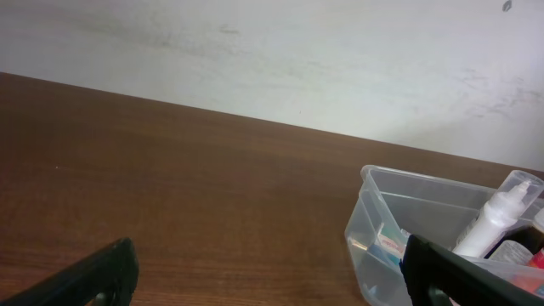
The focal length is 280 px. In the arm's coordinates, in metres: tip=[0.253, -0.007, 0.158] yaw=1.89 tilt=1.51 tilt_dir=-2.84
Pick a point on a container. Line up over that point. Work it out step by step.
Container: pixel (426, 205)
Going straight down, the gripper lands: below the image
Offset right in the image ≈ 0.227 m
Offset up in the image ≈ 0.208 m
Image right, in the arm's axes = (cos(yaw), sin(yaw)) = (cos(1.89), sin(1.89)) = (-0.314, 0.949)
Image up, in the arm's axes = (-sin(yaw), cos(yaw)) = (-0.949, -0.314)
Move = offset right × image right + offset up × image up = 0.227 × (-0.314, 0.949) + 0.208 × (-0.949, -0.314) = (-0.269, 0.150) m
Target = tip + move = (0.253, -0.007) + (-0.269, 0.150) = (-0.016, 0.143) m
Length of the move = √((-0.269)² + 0.150²) = 0.308 m
Lined up already (within 0.02 m)? 0.308 ≥ 0.02, so no
